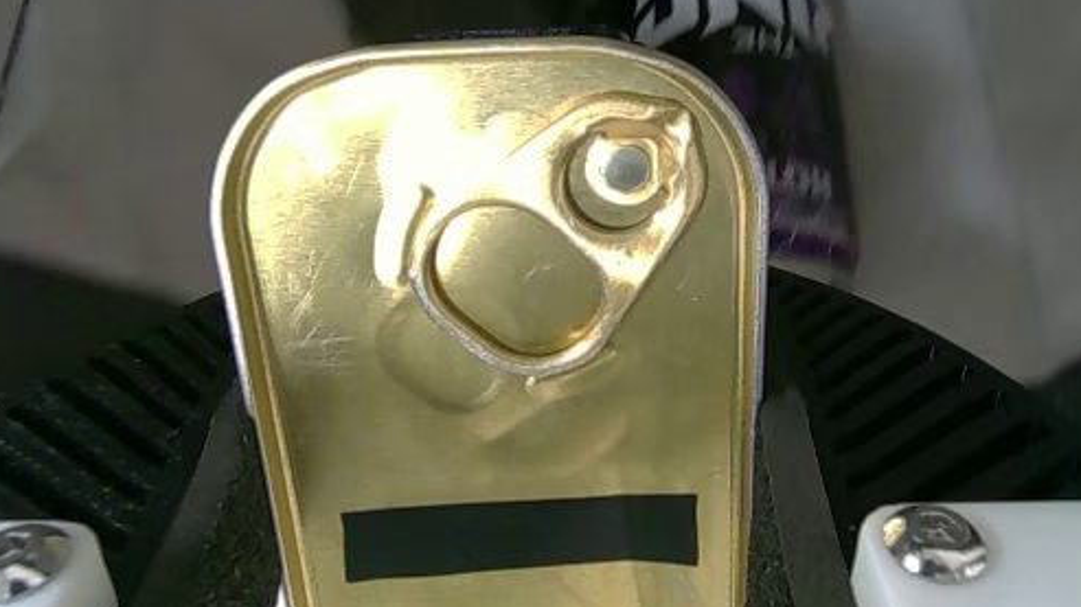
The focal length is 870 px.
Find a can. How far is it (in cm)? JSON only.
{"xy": [490, 246], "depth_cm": 8.5}
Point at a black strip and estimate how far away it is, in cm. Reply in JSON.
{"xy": [645, 529], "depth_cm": 9.2}
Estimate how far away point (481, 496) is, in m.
0.09
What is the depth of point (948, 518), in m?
0.07
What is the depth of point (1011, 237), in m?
0.23
